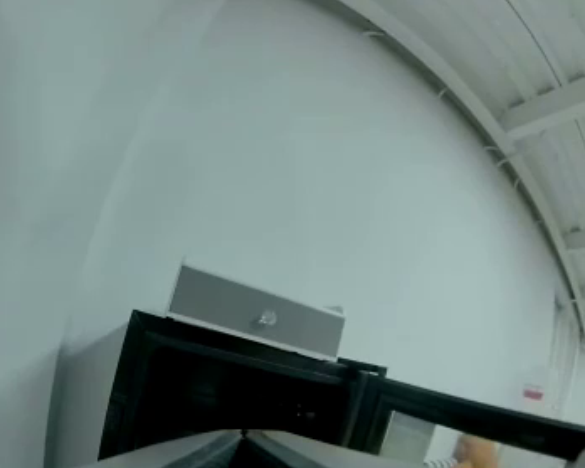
### Please report the distance between the lens and the point at (343, 85).
1085 millimetres.

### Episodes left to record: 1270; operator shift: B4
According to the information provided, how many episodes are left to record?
1270 episodes

### I want to know how far the fridge located at (217, 391) is from the camera.
289 millimetres.

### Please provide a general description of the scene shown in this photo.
A black-fronted appliance with its door open stands against a plain, pale wall, and a small grey and white drawer unit with a clear knob rests on top of it. Pale ceiling panels and beams are visible at the upper right, and part of the gripper appears at the bottom edge. Part of a person is visible at the lower right.

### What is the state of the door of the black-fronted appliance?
Open

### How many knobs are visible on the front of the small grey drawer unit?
One knob

